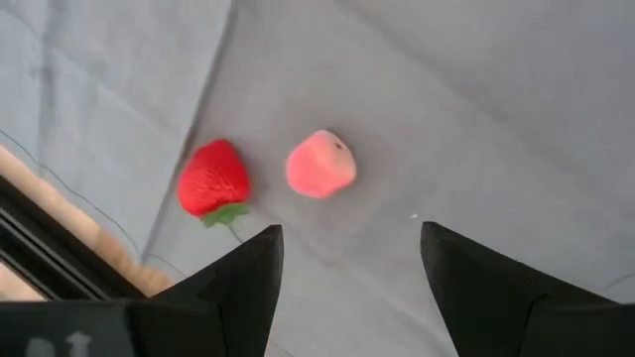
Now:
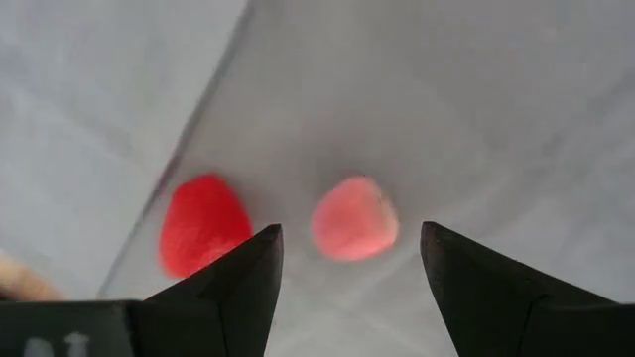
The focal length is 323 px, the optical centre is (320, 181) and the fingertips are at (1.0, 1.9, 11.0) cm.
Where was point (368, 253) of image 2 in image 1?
[333, 190]
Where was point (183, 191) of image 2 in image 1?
[201, 153]
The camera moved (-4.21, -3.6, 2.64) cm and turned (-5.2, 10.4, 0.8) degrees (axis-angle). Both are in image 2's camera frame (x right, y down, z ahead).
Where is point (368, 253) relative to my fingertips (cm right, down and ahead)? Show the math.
In image 1: (333, 190)
Lens distortion: small
Corrected for the turn = (333, 190) rotated by (5.2, -10.4, -0.8) degrees = (274, 161)
Parallax in x = 274 - 368 = -94 px
Pixels from centre = 274 - 320 = -46 px
Depth = (focal length * move right - pixels from centre * move ahead) / parallax = (323 * (-4.21) - (-46) * 2.64) / (-94) = (-1359.83 - (-121.44)) / (-94) = -1238.39 / (-94) = 13.2 cm
Right of the camera = (x - centre x) * depth / focal length = (368 - 320) * 13.2 / 323 = 2.0 cm
Down from the camera = (y - centre y) * depth / focal length = (253 - 181) * 13.2 / 323 = 2.9 cm
Offset = (right, down, depth) - fingertips = (2.0, 2.9, 13.2) - (1.0, 1.9, 11.0) = (1.0, 1.0, 2.2) cm
Between the fingers? no
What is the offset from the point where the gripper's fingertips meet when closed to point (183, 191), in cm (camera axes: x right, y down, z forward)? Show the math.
In image 1: (201, 153)
Lens distortion: small
Corrected for the turn = (201, 153) rotated by (5.2, -10.4, -0.8) degrees = (126, 121)
Parallax in y = 121 - 191 = -70 px
Pixels from centre = 121 - 181 = -60 px
Depth = (focal length * move down - pixels from centre * move ahead) / parallax = (323 * (-3.6) - (-60) * 2.64) / (-70) = (-1162.8 - (-158.4)) / (-70) = -1004.4 / (-70) = 14.3 cm
Right of the camera = (x - centre x) * depth / focal length = (183 - 320) * 14.3 / 323 = -6.1 cm
Down from the camera = (y - centre y) * depth / focal length = (191 - 181) * 14.3 / 323 = 0.4 cm
Offset = (right, down, depth) - fingertips = (-6.1, 0.4, 14.3) - (1.0, 1.9, 11.0) = (-7.1, -1.5, 3.3) cm
Between the fingers? no
